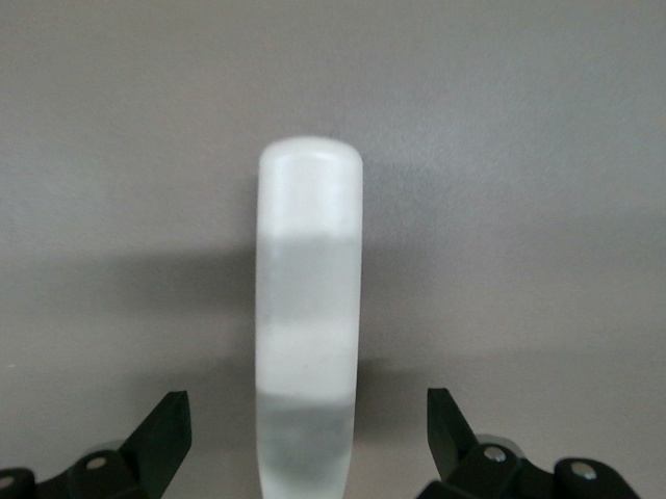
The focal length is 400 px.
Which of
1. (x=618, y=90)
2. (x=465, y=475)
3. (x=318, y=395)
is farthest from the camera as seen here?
(x=618, y=90)

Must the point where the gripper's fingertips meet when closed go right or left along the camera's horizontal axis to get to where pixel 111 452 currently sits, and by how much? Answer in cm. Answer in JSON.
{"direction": "left", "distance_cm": 5.0}

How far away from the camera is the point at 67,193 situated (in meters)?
0.192

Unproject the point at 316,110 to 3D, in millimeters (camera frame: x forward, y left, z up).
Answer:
(188, 9, 66)

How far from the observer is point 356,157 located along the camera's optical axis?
14.7 cm

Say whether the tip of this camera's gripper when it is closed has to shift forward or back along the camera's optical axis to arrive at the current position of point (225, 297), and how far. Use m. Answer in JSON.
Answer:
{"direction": "forward", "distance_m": 0.032}

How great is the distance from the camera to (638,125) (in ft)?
0.614

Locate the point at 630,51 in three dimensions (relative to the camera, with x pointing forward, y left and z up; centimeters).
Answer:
(18.5, -13.6, 9.2)

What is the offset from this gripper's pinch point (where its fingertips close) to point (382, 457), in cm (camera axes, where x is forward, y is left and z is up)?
(3.7, -3.4, -4.4)

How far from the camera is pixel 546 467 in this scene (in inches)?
7.92

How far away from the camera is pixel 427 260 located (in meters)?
0.193

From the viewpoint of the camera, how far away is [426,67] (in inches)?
7.32

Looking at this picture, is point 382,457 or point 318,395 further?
point 382,457

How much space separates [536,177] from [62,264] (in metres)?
0.232

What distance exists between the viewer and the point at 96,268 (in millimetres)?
195

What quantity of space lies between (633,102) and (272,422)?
21.3 cm

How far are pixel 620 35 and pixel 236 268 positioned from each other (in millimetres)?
209

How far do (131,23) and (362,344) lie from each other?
18.7 cm

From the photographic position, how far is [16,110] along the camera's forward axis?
0.621ft

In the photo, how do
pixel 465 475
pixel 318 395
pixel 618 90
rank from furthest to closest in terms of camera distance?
pixel 618 90 → pixel 318 395 → pixel 465 475

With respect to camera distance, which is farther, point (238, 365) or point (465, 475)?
point (238, 365)

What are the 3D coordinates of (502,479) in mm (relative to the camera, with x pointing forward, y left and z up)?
(94, -39, -54)

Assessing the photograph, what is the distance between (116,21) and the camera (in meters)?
0.185

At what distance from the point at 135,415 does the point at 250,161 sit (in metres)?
0.139

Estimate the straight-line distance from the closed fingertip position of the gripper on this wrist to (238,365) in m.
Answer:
0.050

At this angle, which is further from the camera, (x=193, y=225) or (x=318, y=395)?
(x=193, y=225)
